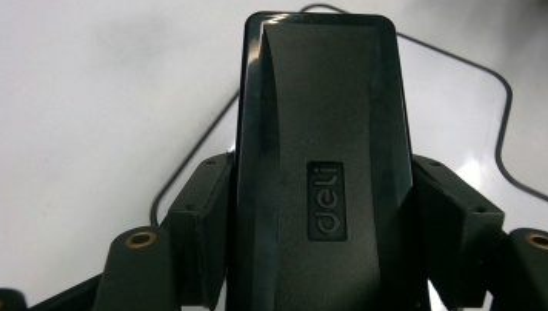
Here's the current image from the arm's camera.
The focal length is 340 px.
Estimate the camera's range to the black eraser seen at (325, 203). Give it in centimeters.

7.6 cm

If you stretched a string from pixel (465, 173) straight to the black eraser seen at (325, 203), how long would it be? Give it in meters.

0.155 m

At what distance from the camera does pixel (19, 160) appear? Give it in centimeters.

19.7 cm

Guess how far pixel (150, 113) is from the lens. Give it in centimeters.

21.3 cm

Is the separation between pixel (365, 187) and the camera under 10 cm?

yes

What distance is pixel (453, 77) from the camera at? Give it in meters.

0.228 m

